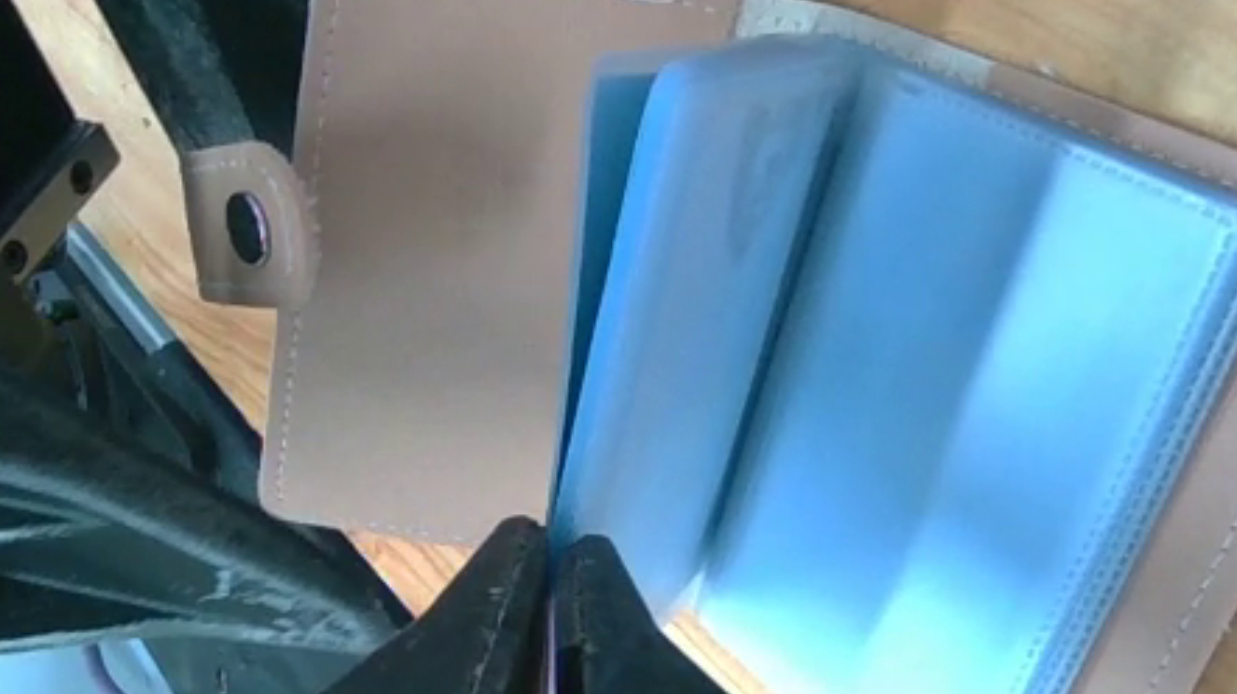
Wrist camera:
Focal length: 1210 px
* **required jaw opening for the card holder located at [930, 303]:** 0.073 meters
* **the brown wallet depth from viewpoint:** 0.165 meters
